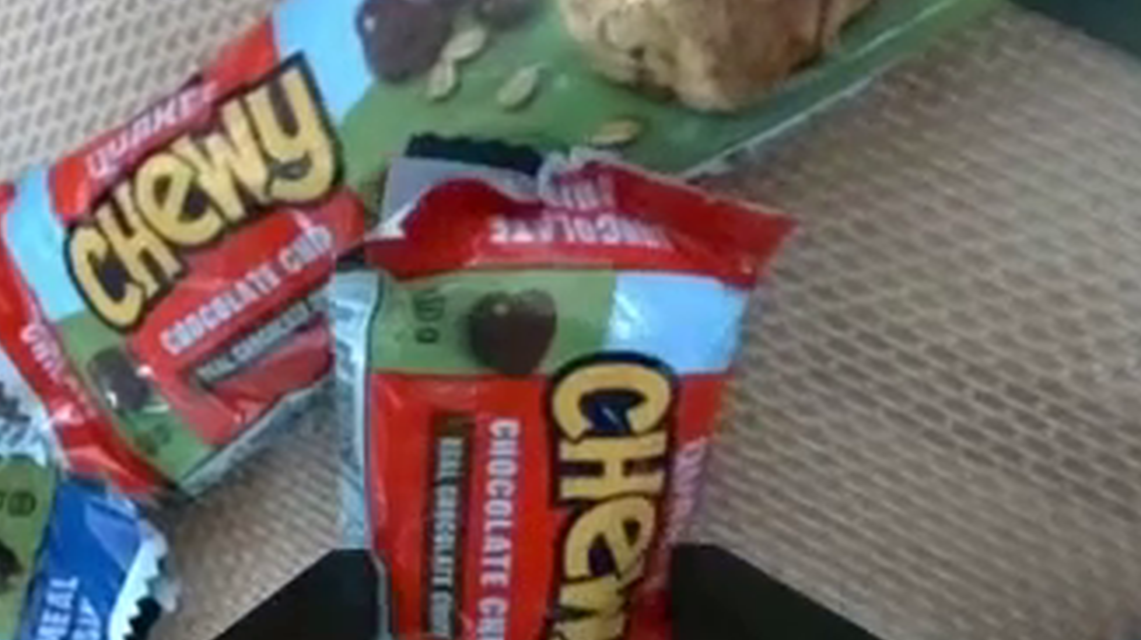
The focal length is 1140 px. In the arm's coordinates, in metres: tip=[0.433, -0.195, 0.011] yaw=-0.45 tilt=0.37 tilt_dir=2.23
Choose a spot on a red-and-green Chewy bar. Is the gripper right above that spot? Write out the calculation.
Red-and-green Chewy bar: pixel (533, 522)
Going straight down, the gripper lands at: (534, 604)
Gap right in the image ≈ 0.002 m
Gap up in the image ≈ 0.010 m
Image right, in the arm's axes = (cos(yaw), sin(yaw)) = (cos(-0.45), sin(-0.45)) = (0.900, -0.435)
Image up, in the arm's axes = (-sin(yaw), cos(yaw)) = (0.435, 0.900)
Move = gap right · image right + gap up · image up = 0.002 · (0.900, -0.435) + 0.010 · (0.435, 0.900) = (0.006, 0.008) m
Goal = tip + move = (0.433, -0.195) + (0.006, 0.008) = (0.439, -0.187) m
Length of the move = √(0.006² + 0.008²) = 0.010 m
Lined up (within 0.02 m)? 0.010 < 0.02, so yes
